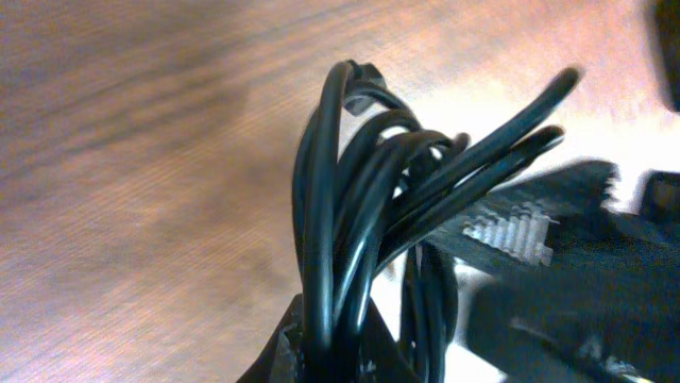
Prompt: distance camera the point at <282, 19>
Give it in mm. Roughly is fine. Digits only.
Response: 203

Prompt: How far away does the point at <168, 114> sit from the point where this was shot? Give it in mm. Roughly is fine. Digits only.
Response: 179

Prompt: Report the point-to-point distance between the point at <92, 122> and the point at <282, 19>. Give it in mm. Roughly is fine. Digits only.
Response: 115

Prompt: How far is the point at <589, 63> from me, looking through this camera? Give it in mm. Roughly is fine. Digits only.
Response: 339

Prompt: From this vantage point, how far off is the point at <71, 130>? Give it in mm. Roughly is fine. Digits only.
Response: 161

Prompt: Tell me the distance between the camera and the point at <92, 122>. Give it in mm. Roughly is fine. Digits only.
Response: 164

